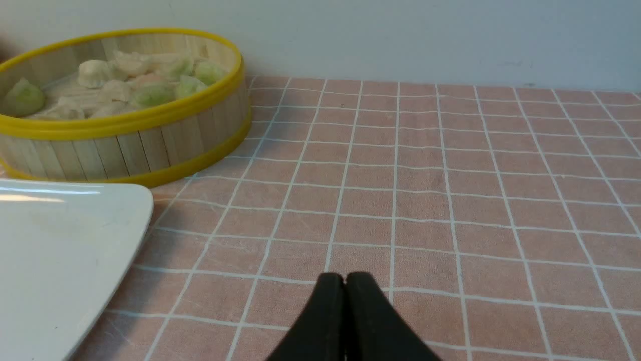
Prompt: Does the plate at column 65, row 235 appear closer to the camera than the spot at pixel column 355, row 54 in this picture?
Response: Yes

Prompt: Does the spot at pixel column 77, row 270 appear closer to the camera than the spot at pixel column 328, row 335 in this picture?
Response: No

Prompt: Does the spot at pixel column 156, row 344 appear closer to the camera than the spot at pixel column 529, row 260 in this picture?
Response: Yes

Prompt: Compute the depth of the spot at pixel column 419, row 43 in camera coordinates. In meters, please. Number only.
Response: 0.575

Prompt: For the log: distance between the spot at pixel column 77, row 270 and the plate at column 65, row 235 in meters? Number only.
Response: 0.046

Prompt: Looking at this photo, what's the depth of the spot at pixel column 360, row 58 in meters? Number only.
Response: 0.599

